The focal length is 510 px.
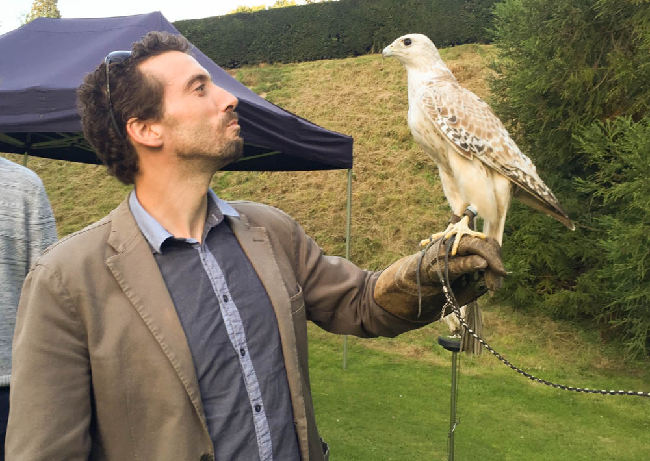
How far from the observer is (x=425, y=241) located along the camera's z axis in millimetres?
1732

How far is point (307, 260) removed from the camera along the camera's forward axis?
1508mm

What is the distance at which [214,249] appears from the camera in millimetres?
1293

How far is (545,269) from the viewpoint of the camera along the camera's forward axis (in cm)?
657

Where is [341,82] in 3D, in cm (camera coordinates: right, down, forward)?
(43, -381, 1309)

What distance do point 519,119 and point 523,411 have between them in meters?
3.34

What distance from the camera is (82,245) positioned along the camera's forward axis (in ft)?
3.74

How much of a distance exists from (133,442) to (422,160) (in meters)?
9.27

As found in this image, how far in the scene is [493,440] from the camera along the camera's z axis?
13.5 ft

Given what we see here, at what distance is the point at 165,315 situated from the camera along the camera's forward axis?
1117 mm

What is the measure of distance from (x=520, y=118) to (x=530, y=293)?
2.24 meters

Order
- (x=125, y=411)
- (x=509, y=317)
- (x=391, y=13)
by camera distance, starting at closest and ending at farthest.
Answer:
(x=125, y=411)
(x=509, y=317)
(x=391, y=13)

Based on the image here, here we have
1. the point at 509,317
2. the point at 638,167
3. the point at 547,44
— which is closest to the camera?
the point at 638,167

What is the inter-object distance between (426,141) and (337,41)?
13766 millimetres

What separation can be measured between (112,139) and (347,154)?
127 inches

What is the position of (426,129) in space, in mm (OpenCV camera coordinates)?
(403, -403, 2029)

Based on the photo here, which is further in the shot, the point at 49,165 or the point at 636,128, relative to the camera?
the point at 49,165

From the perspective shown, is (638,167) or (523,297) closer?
(638,167)

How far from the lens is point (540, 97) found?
5801 millimetres

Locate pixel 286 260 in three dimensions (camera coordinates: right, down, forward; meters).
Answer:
(-0.10, 0.08, 1.40)

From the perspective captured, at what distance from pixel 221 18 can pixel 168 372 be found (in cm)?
1763

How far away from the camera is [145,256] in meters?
1.16

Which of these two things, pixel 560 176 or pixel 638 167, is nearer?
pixel 638 167
